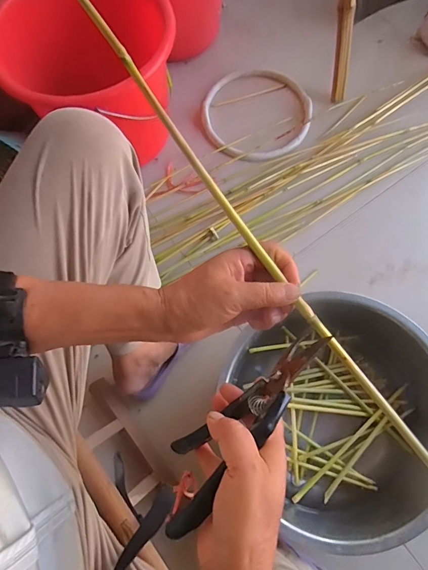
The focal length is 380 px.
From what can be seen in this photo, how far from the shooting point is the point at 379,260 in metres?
0.854

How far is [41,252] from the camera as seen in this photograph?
1.292ft

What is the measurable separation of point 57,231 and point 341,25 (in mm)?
783

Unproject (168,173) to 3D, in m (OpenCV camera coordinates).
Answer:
(-0.107, -0.261, 0.895)

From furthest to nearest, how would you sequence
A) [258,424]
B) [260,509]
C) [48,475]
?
[48,475], [258,424], [260,509]

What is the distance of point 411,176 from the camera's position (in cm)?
88.7

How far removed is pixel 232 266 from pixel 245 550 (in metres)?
0.201

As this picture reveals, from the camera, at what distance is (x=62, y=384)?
16.23 inches

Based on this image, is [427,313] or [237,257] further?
[427,313]

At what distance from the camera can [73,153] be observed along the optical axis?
0.384m

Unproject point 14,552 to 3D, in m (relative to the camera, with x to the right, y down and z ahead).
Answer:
(-0.119, 0.160, 0.230)

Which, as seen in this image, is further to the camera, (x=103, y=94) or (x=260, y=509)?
(x=103, y=94)

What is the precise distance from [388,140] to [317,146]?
0.564 ft

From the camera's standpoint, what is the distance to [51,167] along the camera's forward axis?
38.2cm

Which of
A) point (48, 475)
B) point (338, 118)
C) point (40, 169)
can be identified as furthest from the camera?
point (338, 118)

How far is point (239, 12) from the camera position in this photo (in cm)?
109.2

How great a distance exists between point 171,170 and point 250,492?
30.47 inches

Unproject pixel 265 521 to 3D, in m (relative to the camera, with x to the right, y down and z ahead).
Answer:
(0.033, 0.153, 0.247)

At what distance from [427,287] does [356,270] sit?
152 mm

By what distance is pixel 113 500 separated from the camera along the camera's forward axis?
17.00 inches

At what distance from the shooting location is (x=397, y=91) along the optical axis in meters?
0.944

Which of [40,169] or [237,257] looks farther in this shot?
[40,169]

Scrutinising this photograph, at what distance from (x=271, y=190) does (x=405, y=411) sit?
525 mm
